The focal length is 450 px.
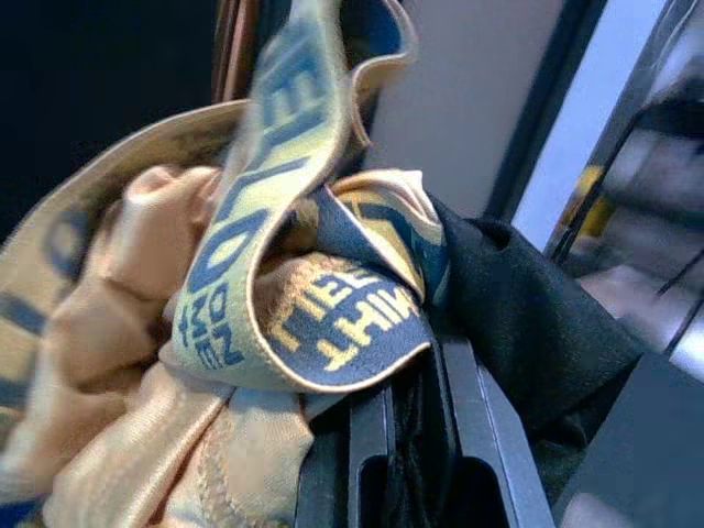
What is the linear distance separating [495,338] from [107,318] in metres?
0.085

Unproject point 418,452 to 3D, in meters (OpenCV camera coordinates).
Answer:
(0.011, 0.032, 0.074)

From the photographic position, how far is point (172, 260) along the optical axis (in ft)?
0.330

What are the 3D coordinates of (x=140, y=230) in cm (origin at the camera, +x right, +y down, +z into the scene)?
(-4.6, -0.6, 9.5)

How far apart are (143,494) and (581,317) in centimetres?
9.2

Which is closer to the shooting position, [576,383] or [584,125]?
[576,383]

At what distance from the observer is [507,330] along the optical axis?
0.305ft

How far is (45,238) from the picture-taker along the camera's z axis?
101 mm

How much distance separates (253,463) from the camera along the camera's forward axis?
7.0 centimetres

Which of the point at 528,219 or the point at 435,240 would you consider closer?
the point at 435,240

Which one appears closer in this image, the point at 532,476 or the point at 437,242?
the point at 532,476

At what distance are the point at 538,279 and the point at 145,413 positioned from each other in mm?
83

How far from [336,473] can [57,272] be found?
3.14 inches

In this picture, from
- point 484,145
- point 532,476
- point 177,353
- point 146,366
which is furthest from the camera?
point 484,145

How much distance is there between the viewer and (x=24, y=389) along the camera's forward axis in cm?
9.6

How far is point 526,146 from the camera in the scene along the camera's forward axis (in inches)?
32.62

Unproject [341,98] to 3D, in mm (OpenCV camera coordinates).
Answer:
(-2, -30, 84)

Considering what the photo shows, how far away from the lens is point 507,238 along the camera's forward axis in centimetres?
9.9

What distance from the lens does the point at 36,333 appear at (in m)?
0.098

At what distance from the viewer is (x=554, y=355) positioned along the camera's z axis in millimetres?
90

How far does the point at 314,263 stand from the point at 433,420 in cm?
3.4

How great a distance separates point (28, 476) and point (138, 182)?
0.224ft

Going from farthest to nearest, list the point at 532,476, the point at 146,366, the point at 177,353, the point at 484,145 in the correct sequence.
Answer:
the point at 484,145, the point at 146,366, the point at 177,353, the point at 532,476
